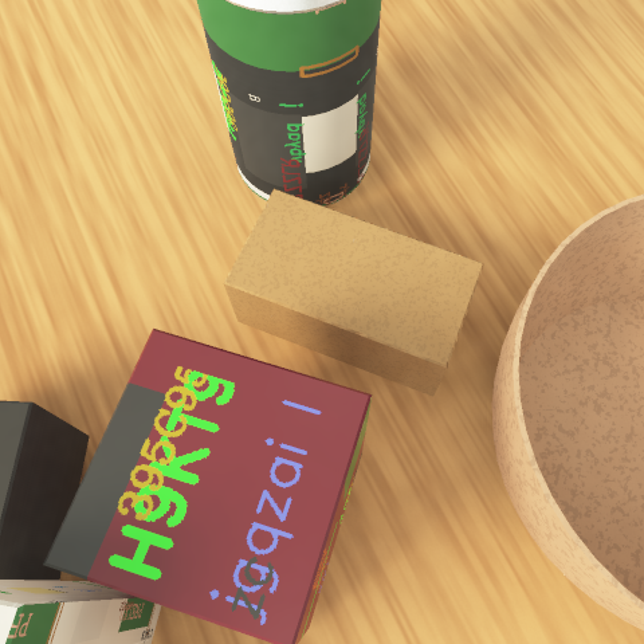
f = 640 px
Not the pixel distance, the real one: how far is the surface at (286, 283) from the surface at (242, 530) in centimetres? 10.9
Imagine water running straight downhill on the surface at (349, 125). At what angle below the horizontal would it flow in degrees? 90
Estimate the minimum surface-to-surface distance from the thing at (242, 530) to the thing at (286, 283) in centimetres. 3.5
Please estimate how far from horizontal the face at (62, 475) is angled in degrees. 90
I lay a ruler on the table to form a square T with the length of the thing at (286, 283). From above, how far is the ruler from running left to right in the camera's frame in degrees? 64
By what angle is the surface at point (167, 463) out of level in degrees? 0
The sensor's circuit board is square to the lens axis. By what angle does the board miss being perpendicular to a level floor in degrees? 68
